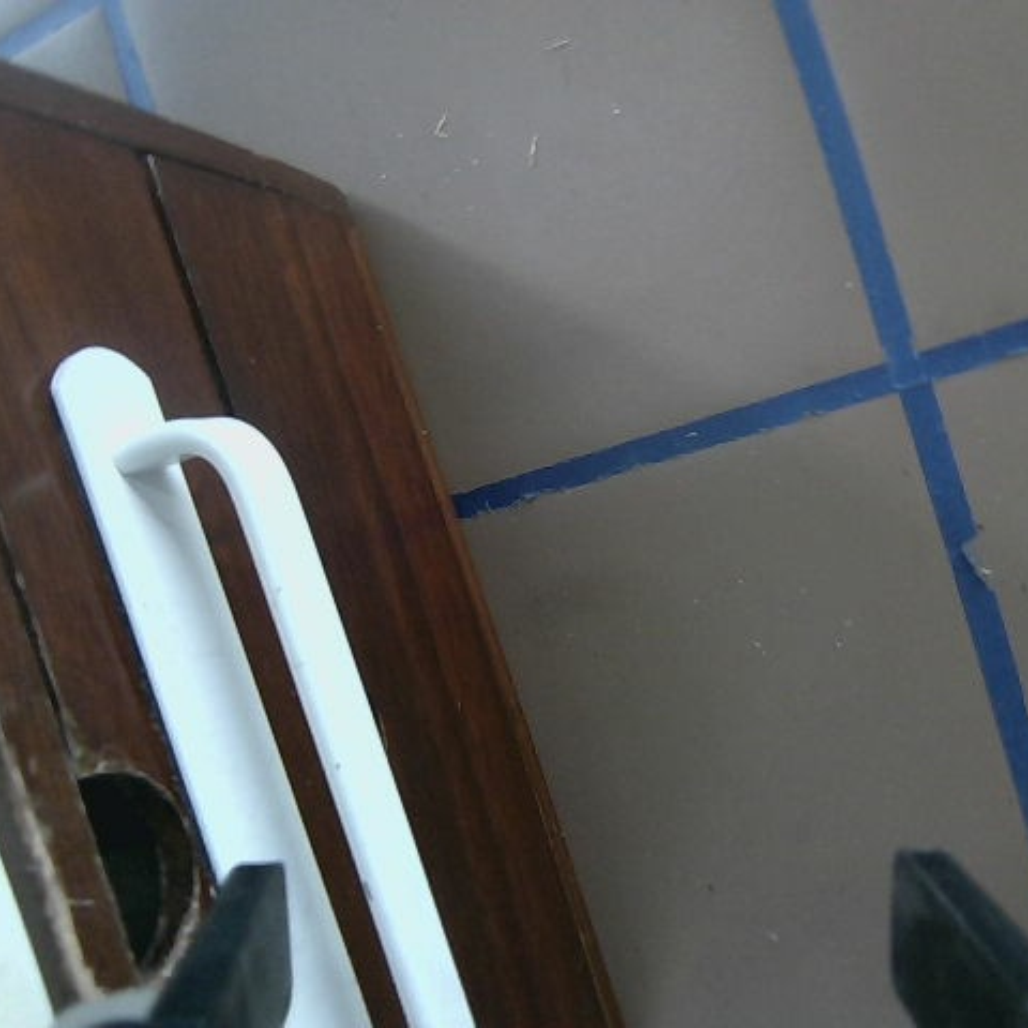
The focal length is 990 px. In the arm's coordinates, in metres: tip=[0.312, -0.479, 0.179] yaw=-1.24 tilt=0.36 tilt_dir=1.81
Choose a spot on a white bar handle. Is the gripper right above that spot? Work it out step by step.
White bar handle: at (99, 386)
Spot straight below the gripper: (743, 654)
Offset right in the image ≈ -0.109 m
Offset up in the image ≈ 0.084 m
Image right, in the arm's axes = (cos(yaw), sin(yaw)) = (cos(-1.24), sin(-1.24)) = (0.325, -0.946)
Image up, in the arm's axes = (-sin(yaw), cos(yaw)) = (0.946, 0.325)
Move = offset right × image right + offset up × image up = -0.109 × (0.325, -0.946) + 0.084 × (0.946, 0.325) = (0.044, 0.130) m
Goal = tip + move = (0.312, -0.479) + (0.044, 0.130) = (0.356, -0.349) m
Distance to move = √(0.044² + 0.130²) = 0.137 m
Lined up (within 0.02 m)? 0.137 ≥ 0.02, so no
